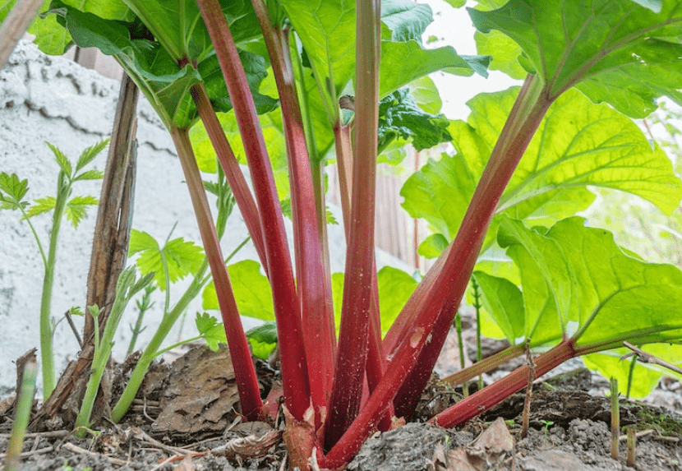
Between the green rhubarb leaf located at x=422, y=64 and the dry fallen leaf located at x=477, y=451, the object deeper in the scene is the green rhubarb leaf.
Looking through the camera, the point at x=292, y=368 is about 20.0 inches away.
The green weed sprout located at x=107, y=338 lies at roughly 20.7 inches from the camera.
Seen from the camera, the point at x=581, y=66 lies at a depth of 21.0 inches.
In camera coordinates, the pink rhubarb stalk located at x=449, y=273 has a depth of 20.9 inches.
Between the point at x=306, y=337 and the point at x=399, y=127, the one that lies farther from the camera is the point at x=399, y=127.
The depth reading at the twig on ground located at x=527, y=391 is 20.0 inches.
